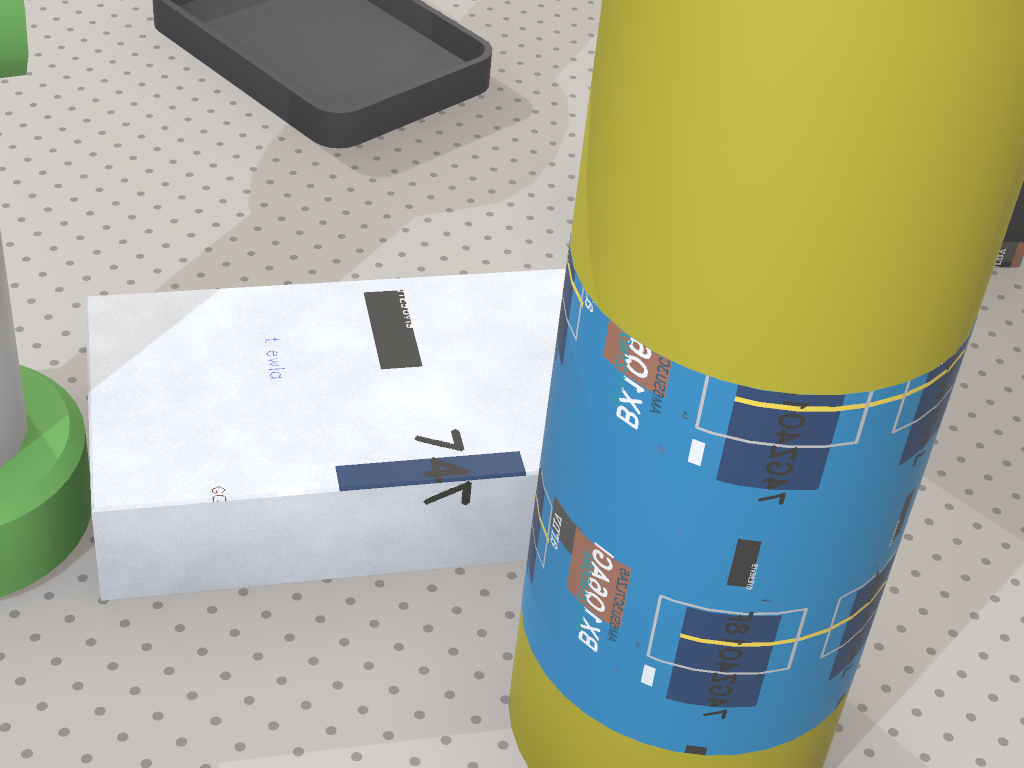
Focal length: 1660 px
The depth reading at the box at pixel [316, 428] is 47.9 centimetres.
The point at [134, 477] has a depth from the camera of 45.7 centimetres.
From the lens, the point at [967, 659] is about 48.2 centimetres away.
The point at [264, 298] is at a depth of 52.2 centimetres.
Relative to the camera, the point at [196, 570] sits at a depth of 47.0 centimetres.
